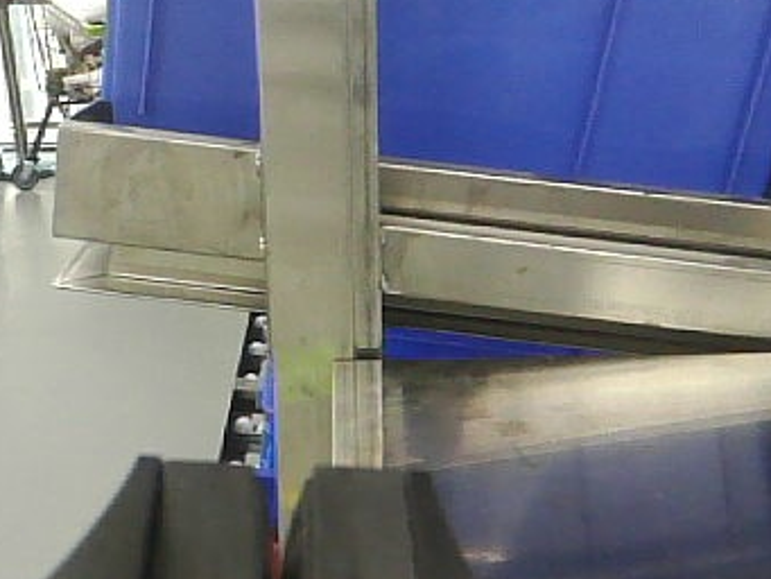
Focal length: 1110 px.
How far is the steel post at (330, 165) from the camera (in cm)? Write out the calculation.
True size ≈ 6.3 cm
Opposite edges: (260, 167), (377, 165)
Size in pixels = √((377 − 260)² + (167 − 165)²) = 117 px
Distance from the camera = focal length × true size ÷ size in pixels = 1110 × 6.3 ÷ 117 = 59.8 cm
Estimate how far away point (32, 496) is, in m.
2.582
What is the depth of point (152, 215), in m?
0.618
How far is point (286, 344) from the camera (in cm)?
65.4
